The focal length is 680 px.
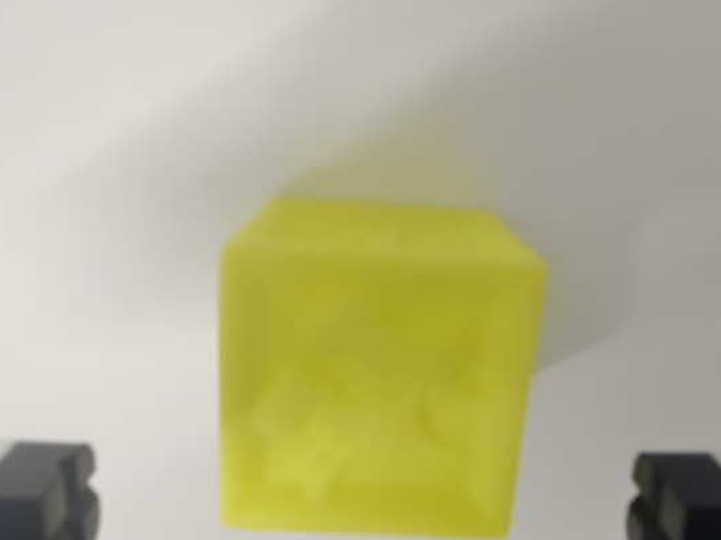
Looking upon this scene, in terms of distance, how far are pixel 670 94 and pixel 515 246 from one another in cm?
5.8

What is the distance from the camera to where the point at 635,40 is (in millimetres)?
148

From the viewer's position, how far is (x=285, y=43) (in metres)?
0.15

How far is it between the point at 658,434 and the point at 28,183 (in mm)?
166

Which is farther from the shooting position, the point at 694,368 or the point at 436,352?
the point at 694,368

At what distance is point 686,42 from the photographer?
0.485 feet

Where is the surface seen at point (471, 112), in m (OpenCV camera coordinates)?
(0.025, -0.035, 0.153)

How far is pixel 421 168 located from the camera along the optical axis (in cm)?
15.7

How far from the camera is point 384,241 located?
121 millimetres

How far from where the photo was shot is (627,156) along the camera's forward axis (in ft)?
0.51

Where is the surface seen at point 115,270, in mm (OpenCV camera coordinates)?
(-59, 0, 165)

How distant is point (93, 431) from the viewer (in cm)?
17.8

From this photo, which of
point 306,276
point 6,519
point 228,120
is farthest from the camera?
point 228,120

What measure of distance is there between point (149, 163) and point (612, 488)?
0.14 metres

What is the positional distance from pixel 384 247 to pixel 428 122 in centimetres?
4.9

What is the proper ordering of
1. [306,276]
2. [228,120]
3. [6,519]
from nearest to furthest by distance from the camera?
[6,519] < [306,276] < [228,120]

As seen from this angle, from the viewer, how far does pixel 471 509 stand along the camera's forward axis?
0.403ft

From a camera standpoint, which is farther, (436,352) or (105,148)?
(105,148)

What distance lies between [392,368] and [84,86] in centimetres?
9.6

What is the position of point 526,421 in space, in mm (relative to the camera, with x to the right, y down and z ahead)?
(43, 39, 175)

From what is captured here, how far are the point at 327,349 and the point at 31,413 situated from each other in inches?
4.08

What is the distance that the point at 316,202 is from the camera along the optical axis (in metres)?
0.15
